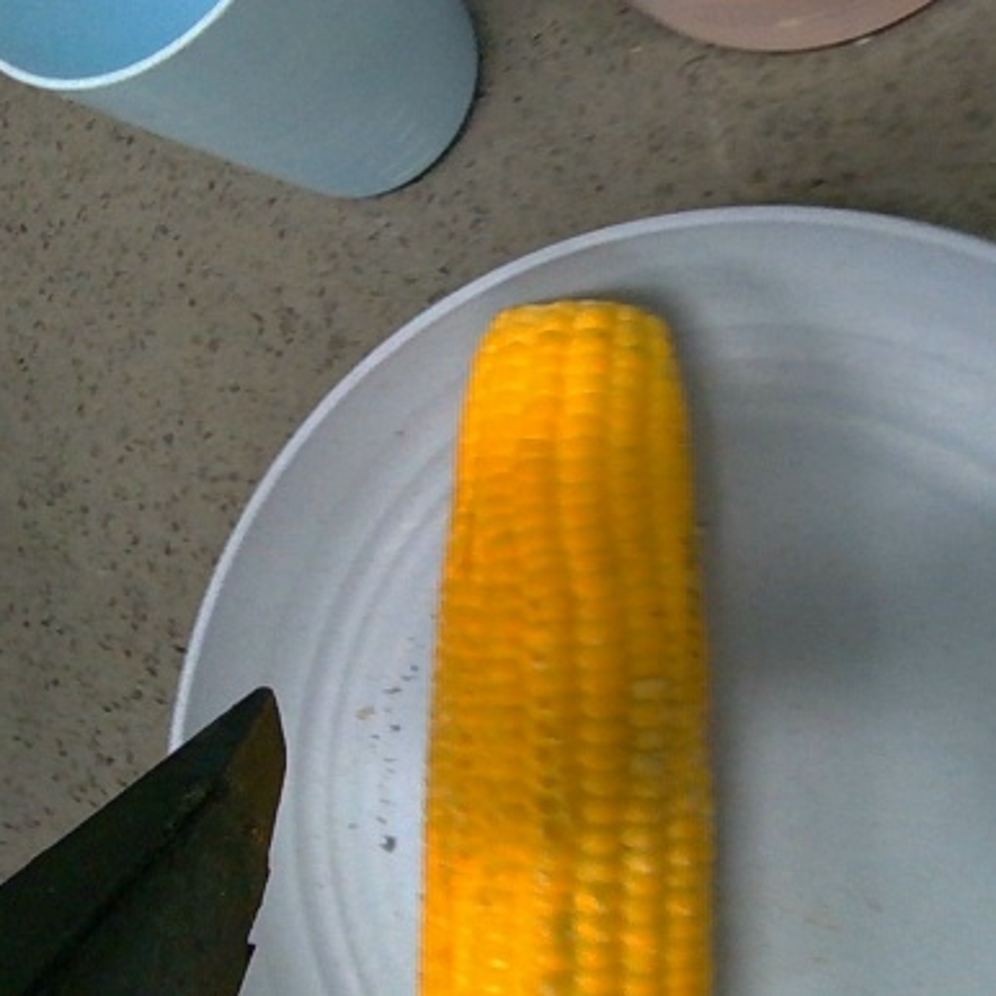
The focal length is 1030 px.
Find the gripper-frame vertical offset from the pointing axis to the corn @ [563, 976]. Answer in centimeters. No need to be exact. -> down: 7 cm
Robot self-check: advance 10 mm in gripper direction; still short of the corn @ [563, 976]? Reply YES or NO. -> YES
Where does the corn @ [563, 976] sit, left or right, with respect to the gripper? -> left
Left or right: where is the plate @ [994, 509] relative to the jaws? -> right
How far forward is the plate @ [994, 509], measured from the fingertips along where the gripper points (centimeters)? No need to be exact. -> 8 cm
